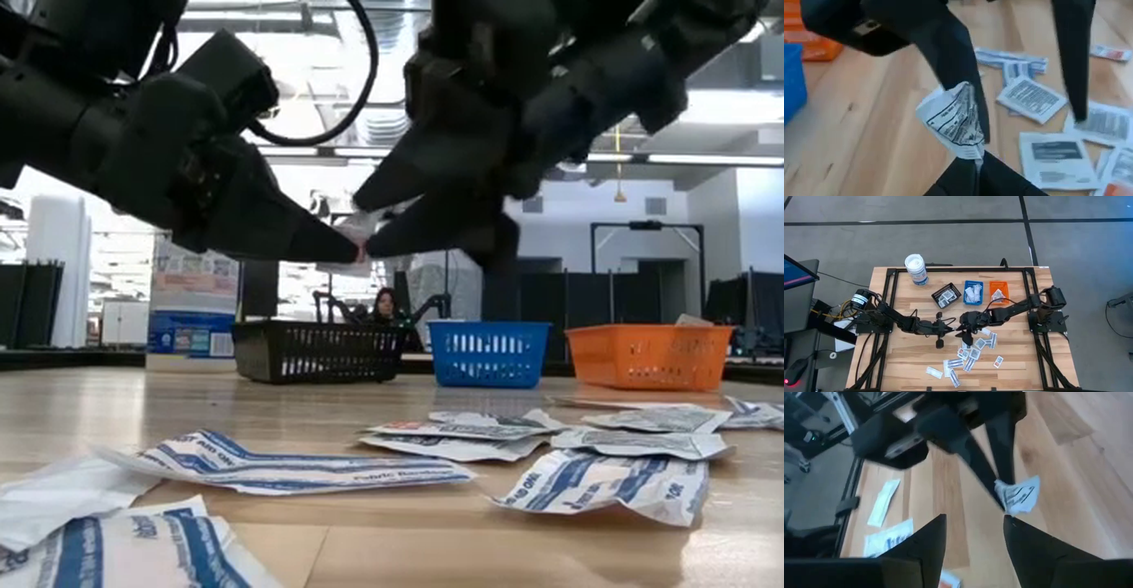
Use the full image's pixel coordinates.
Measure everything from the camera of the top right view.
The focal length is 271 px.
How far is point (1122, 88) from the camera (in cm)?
27.9
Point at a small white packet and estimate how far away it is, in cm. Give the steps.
Position in the image: (953, 120)
Endpoints: (929, 129), (978, 119)
Span in pixels = sqrt((978 - 929)**2 + (129 - 119)**2) = 50 px
True span ~ 2.0 cm
Distance = focal length * true span / span in pixels = 271 * 2.0 / 50 = 10.8 cm
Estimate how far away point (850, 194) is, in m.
0.204
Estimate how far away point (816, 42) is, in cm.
33.2
